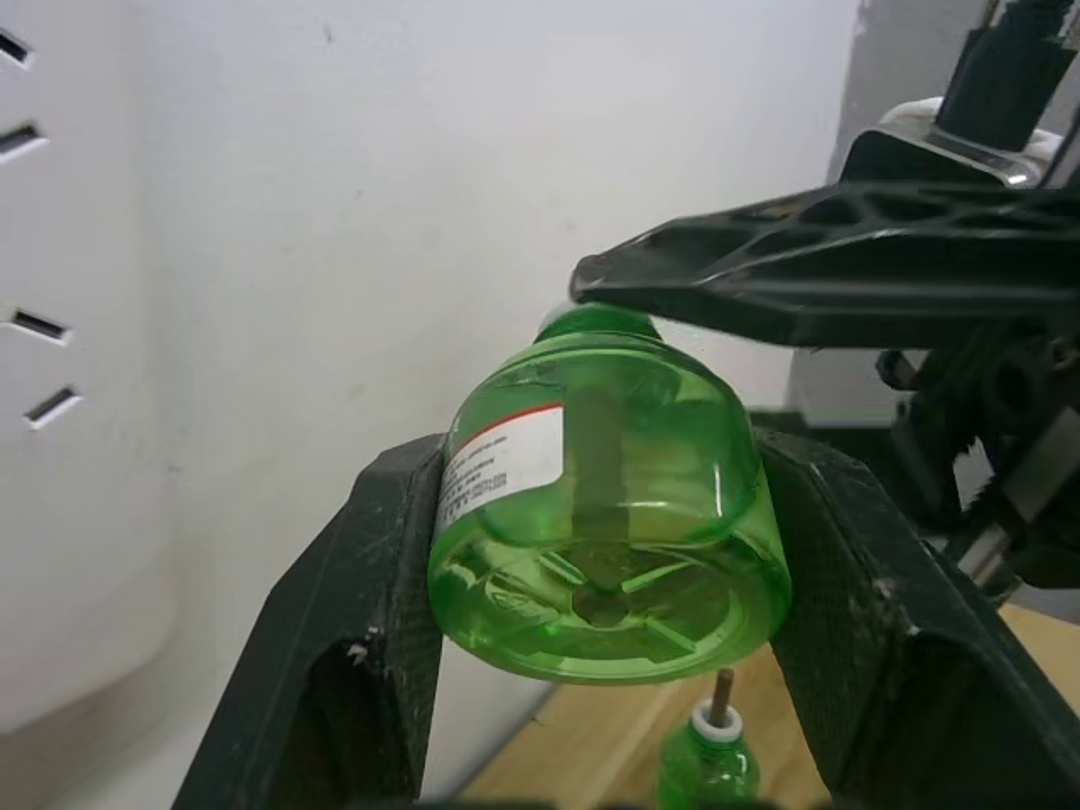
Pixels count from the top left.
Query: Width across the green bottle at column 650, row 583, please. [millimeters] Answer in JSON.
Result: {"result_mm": 37}
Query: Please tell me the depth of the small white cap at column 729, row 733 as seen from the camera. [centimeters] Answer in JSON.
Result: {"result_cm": 29}
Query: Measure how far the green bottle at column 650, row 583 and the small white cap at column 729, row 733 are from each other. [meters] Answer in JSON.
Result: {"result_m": 0.26}
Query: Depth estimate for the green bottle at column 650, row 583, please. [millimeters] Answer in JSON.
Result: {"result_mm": 70}
